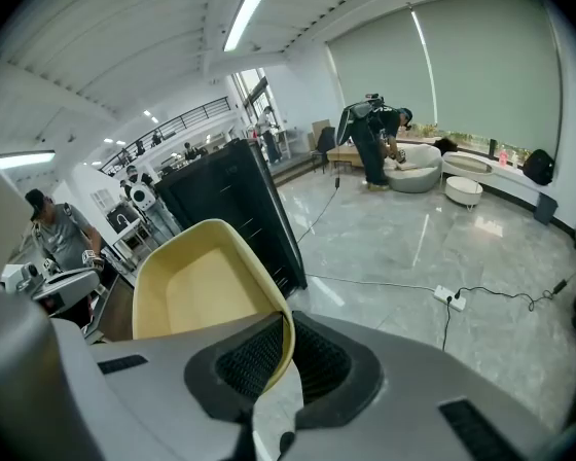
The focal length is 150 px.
farther from camera: the surface at <399, 154> than the surface at <210, 213>?
Answer:
Yes.
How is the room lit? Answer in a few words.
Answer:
Brightly, with ceiling lights on
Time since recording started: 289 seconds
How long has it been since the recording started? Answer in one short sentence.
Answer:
It has been 289 seconds since the recording started.
Pick the farther one: the spot seen at <234, 205> or the surface at <324, 260>. Answer in a sentence.
Answer:
The surface at <324, 260> is farther.
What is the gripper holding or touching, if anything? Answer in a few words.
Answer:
A pale yellow plastic container
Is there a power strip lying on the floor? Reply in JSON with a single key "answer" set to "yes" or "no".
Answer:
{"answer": "yes"}
